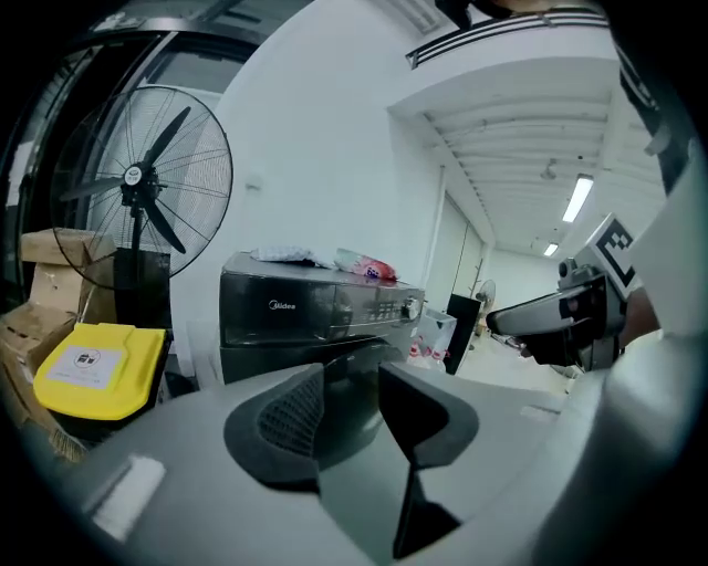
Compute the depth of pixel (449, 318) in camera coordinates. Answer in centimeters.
Approximately 160.1 centimeters.

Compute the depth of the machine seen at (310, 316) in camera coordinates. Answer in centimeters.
Approximately 30.7 centimeters.

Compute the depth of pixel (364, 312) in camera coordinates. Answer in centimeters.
Approximately 37.8 centimeters.

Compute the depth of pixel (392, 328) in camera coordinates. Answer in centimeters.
Approximately 46.1 centimeters.

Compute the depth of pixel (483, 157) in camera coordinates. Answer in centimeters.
Approximately 157.3 centimeters.

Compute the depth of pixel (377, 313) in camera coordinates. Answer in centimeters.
Approximately 40.5 centimeters.

